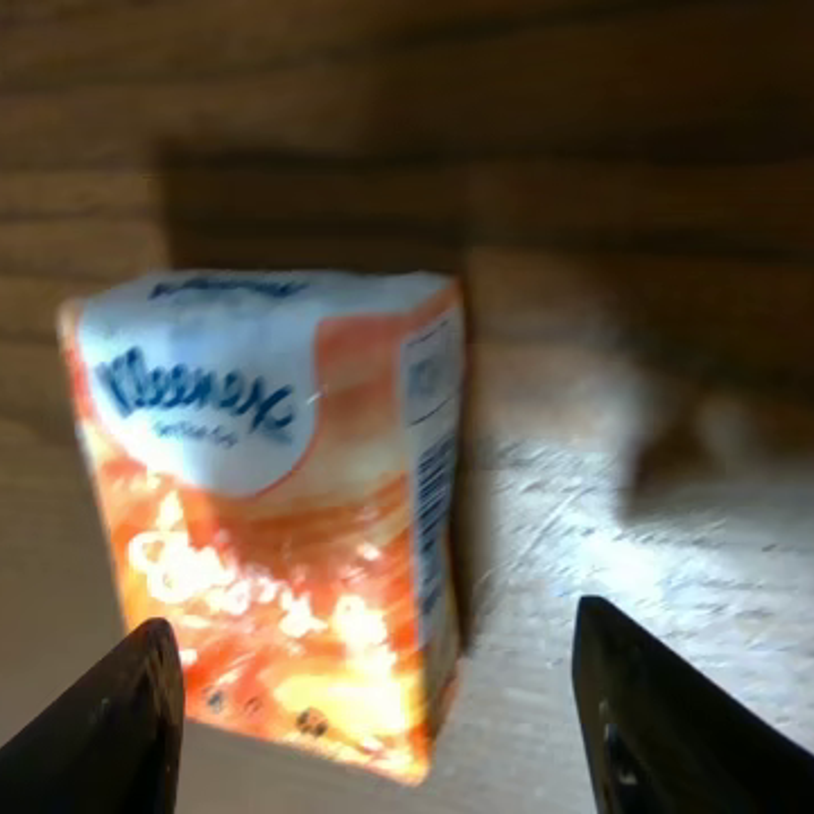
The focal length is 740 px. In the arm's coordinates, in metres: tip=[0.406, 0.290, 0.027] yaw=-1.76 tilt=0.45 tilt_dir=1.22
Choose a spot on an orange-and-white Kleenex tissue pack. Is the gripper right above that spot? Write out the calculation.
Orange-and-white Kleenex tissue pack: at (265, 383)
Spot straight below the gripper: (374, 646)
Gap right in the picture: about -0.013 m
Gap up in the picture: about 0.037 m
Picture right, in the arm's axes = (cos(yaw), sin(yaw)) = (cos(-1.76), sin(-1.76)) = (-0.188, -0.982)
Picture up, in the arm's axes = (-sin(yaw), cos(yaw)) = (0.982, -0.188)
Move = gap right * picture right + gap up * picture up = -0.013 * (-0.188, -0.982) + 0.037 * (0.982, -0.188) = (0.039, 0.006) m
Goal = tip + move = (0.406, 0.290) + (0.039, 0.006) = (0.445, 0.296) m
Length of the move = sqrt(0.039^2 + 0.006^2) = 0.039 m
Lined up (within 0.02 m)? 0.039 >= 0.02, so no
